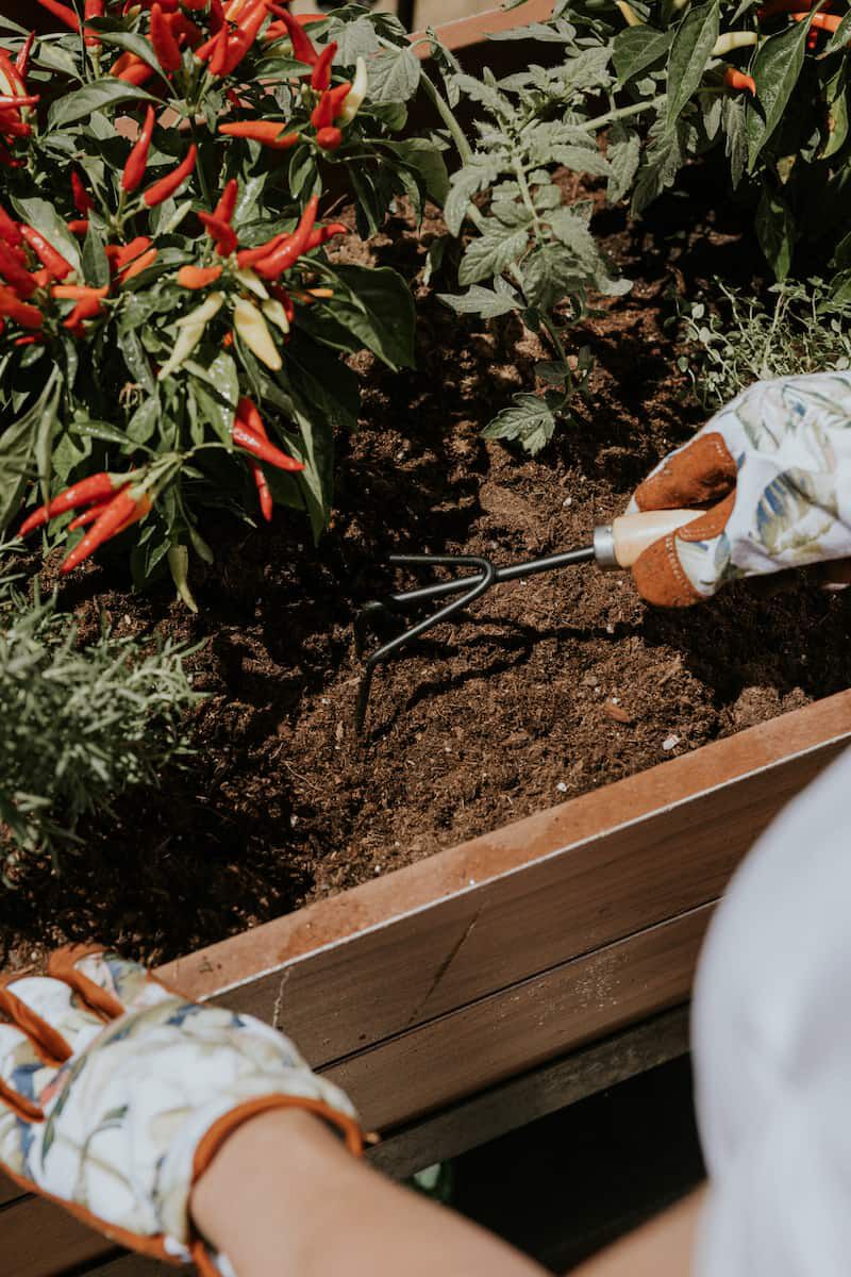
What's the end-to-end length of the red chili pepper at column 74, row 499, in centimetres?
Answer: I'd say 5.6 centimeters.
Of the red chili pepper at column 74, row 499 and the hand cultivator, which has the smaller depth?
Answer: The red chili pepper is in front.
